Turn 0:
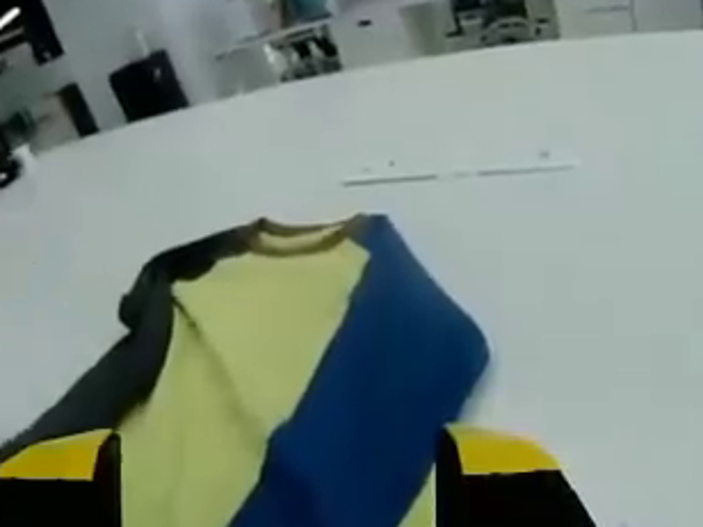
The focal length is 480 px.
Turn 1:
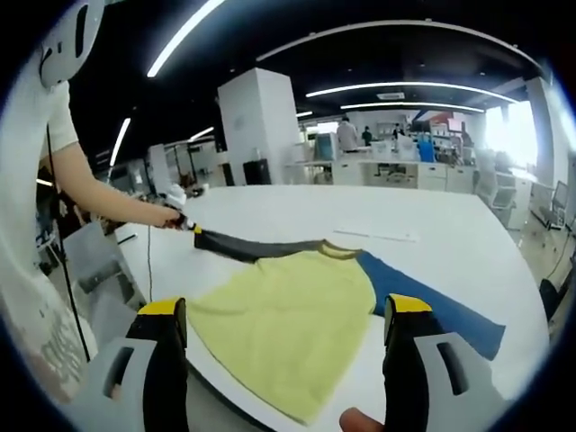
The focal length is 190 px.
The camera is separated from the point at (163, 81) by 2286 mm.
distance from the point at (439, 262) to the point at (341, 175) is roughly 2224 mm
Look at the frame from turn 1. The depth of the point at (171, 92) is 2830 mm.
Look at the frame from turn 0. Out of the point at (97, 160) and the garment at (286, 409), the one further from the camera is the point at (97, 160).
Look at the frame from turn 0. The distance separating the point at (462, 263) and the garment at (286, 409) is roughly 202 mm.
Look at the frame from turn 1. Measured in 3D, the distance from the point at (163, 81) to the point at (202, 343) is 3954 mm.
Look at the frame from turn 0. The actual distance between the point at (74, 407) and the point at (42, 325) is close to 210 mm.
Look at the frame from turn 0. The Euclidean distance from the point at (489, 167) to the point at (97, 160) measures 1070 mm.
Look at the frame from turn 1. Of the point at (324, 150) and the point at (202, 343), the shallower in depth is the point at (202, 343).
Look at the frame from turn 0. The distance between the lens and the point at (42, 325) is 527 mm.
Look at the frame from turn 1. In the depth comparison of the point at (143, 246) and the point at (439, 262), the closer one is the point at (439, 262).
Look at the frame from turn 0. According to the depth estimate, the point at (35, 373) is 446 mm from the camera.
